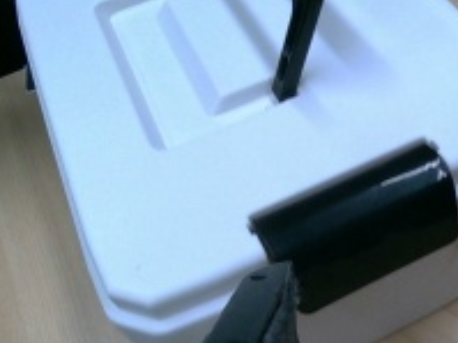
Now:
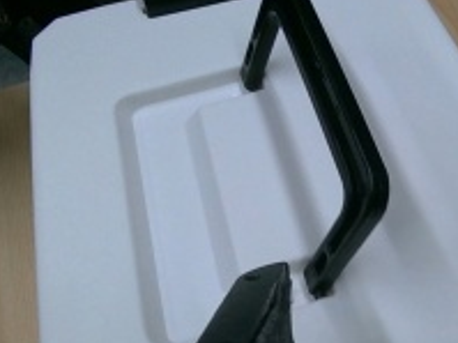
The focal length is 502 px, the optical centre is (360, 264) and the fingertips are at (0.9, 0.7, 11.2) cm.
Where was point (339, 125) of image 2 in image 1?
out of view
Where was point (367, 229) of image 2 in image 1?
[313, 14]
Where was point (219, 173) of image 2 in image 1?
[192, 39]
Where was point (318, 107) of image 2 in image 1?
out of view
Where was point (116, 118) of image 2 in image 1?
[97, 17]
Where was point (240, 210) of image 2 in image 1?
[214, 59]
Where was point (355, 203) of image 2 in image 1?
out of view
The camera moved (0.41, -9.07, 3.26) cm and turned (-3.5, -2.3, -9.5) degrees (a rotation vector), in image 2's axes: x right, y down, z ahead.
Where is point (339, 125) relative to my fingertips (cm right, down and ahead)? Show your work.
Same point in image 1: out of view, so can't triangulate
Estimated depth ≈ 14.3 cm
Right of the camera = (x − centre x) × depth ÷ focal length = (339 − 360) × 14.3 ÷ 502 = -0.6 cm
Down from the camera = (y − centre y) × depth ÷ focal length = (125 − 264) × 14.3 ÷ 502 = -4.0 cm
From the fingertips = (right, down, depth) − fingertips = (-0.6, -4.0, 14.3) − (0.9, 0.7, 11.2) = (-1.5, -4.7, 3.1) cm
Is that point where the fingertips would close? no
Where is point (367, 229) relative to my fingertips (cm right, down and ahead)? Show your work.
Same point in image 1: (313, 14)
Lens distortion: small
Without the rotation = (313, 14) rotated by (3.5, 2.3, 9.5) degrees = (378, -28)
Parallax in y = -28 − 229 = -257 px
Pixels from centre = -28 − 264 = -292 px
Depth = (focal length × move down − pixels from centre × move ahead) ÷ parallax = (502 × (-9.07) − (-292) × 3.26) ÷ (-257) = (-4553.14 − (-951.92)) ÷ (-257) = -3601.22 ÷ (-257) = 14.0 cm
Right of the camera = (x − centre x) × depth ÷ focal length = (367 − 360) × 14.0 ÷ 502 = 0.2 cm
Down from the camera = (y − centre y) × depth ÷ focal length = (229 − 264) × 14.0 ÷ 502 = -1.0 cm
From the fingertips = (right, down, depth) − fingertips = (0.2, -1.0, 14.0) − (0.9, 0.7, 11.2) = (-0.7, -1.7, 2.8) cm
Is that point where the fingertips would close? no
